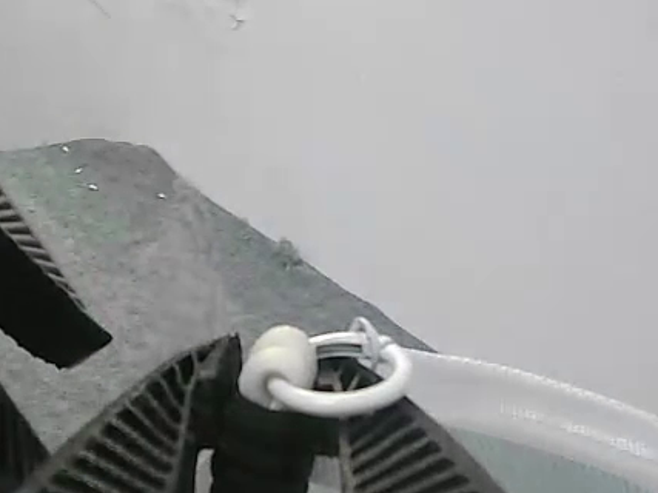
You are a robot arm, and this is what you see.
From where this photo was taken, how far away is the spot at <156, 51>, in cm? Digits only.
72.2

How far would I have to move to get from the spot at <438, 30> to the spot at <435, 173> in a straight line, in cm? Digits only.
11.3

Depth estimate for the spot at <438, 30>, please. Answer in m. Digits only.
0.537

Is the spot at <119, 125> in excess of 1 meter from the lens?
no

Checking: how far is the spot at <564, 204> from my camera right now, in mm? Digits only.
514

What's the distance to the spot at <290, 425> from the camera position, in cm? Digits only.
11.4

